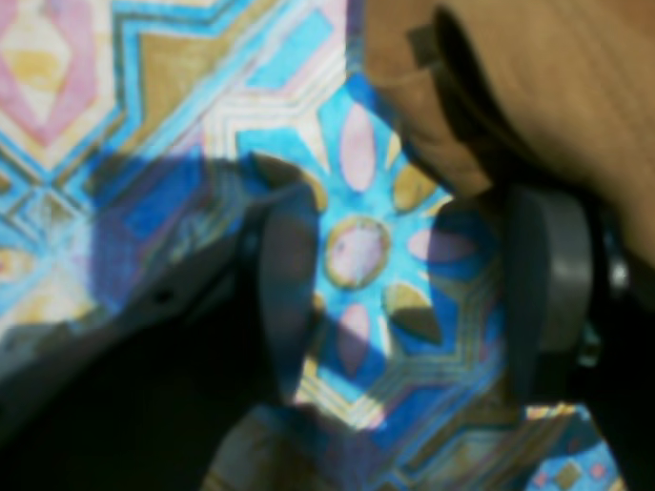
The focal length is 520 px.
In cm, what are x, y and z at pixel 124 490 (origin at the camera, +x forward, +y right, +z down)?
(7.2, -2.5, 3.1)

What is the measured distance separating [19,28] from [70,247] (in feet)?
0.133

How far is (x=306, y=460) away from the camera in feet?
0.419

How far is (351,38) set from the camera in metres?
0.110

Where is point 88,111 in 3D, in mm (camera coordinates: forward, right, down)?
(109, -44, -25)

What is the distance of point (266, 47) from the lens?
10.9cm

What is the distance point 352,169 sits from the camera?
114mm

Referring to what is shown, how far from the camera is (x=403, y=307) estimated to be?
0.122 meters

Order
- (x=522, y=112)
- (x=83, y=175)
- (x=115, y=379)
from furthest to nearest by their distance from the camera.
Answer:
(x=83, y=175) > (x=522, y=112) > (x=115, y=379)

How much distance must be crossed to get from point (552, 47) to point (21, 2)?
0.315 feet

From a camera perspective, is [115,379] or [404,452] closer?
[115,379]

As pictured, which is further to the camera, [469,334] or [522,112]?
[469,334]

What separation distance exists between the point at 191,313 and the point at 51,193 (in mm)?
49

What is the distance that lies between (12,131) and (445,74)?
0.083 meters

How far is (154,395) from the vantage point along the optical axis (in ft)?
0.251

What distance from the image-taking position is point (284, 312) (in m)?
0.095

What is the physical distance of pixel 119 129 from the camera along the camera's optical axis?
11.0cm

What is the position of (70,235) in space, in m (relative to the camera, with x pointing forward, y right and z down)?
(0.113, -0.049, -0.002)

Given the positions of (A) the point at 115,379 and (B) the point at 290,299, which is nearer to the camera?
(A) the point at 115,379

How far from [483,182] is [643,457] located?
0.062 metres

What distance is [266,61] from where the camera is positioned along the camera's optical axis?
110 millimetres

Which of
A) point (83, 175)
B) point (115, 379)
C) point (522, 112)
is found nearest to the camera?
point (115, 379)
